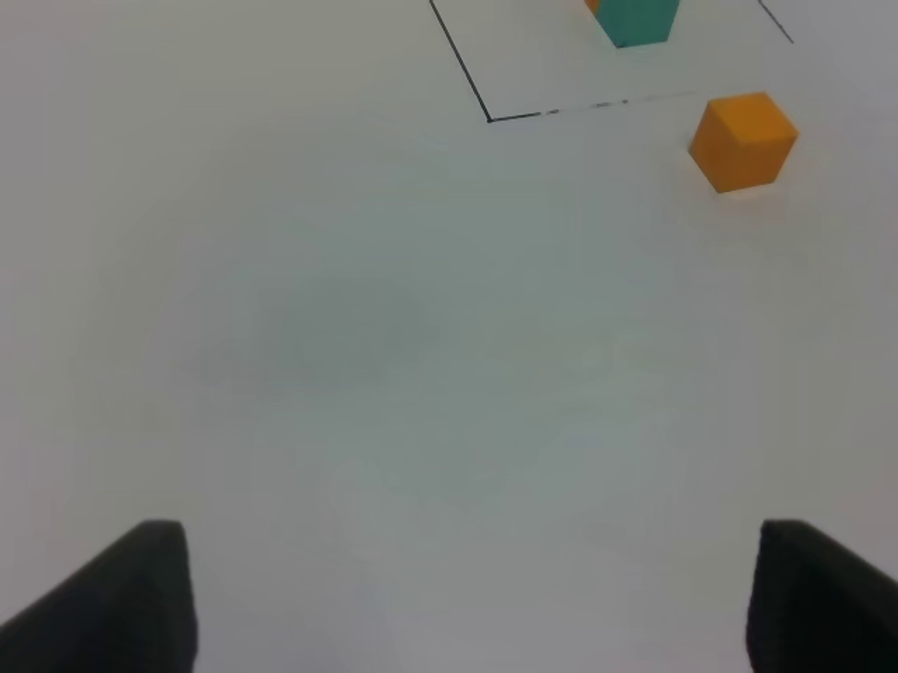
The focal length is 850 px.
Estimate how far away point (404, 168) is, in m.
0.494
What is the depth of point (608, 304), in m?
0.437
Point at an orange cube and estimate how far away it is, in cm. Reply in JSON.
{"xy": [742, 140], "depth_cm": 47.2}
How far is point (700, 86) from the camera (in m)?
0.574
